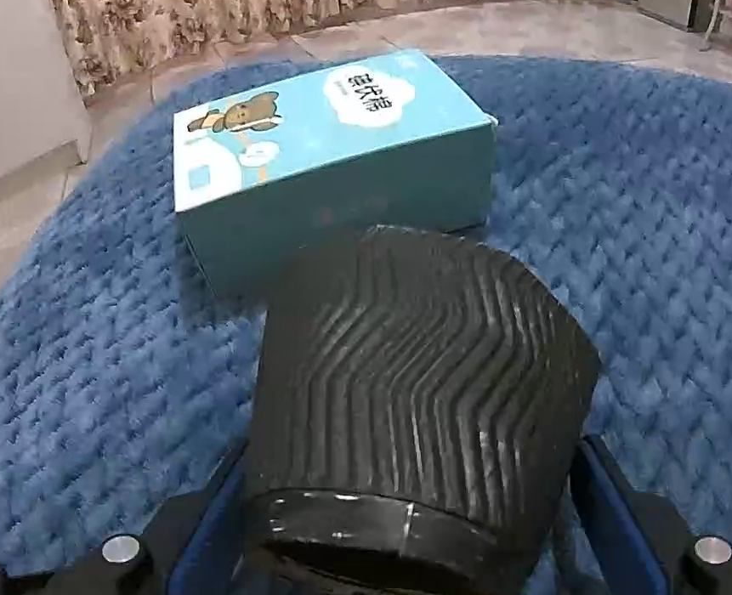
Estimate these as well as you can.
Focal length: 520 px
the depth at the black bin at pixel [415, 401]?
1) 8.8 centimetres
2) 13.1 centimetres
1) 8.8 centimetres
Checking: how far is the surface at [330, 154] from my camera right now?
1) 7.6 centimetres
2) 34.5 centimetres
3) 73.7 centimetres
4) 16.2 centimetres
4) 16.2 centimetres
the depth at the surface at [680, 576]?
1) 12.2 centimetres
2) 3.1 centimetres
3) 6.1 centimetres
3) 6.1 centimetres
